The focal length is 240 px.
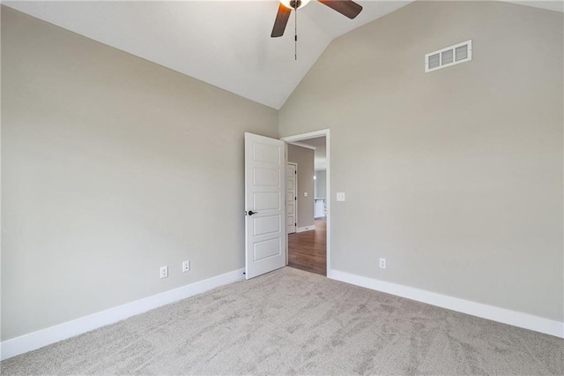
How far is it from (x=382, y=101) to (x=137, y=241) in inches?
128

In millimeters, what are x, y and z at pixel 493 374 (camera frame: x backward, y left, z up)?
(-1631, -1434, -1266)

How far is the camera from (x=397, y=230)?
290 centimetres

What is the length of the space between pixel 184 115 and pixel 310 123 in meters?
1.81

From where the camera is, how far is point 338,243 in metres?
3.39

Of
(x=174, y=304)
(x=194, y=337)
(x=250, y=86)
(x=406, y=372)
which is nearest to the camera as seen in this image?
(x=406, y=372)

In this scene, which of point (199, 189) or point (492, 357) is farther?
point (199, 189)

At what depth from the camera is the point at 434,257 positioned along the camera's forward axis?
2.64m

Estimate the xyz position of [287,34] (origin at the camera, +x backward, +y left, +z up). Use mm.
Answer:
(-2977, -71, 1896)

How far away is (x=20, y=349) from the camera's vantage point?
187cm

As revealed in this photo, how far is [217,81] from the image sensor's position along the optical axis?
3.16 meters

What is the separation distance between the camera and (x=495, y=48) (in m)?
2.28

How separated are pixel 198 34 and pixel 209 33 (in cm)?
11

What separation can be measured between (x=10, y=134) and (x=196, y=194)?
1630 mm

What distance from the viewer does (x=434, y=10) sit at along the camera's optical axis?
2.61 metres

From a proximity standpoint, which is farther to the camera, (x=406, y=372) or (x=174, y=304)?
(x=174, y=304)

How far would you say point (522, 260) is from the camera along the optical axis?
7.20 feet

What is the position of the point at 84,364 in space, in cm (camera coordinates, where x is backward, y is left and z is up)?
(-176, 145, -129)

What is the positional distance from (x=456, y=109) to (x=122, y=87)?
134 inches

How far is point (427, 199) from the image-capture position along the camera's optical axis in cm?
269

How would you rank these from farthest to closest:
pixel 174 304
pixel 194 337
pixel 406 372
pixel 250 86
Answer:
pixel 250 86, pixel 174 304, pixel 194 337, pixel 406 372

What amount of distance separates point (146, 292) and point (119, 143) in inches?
62.1

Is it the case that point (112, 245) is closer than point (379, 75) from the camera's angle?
Yes
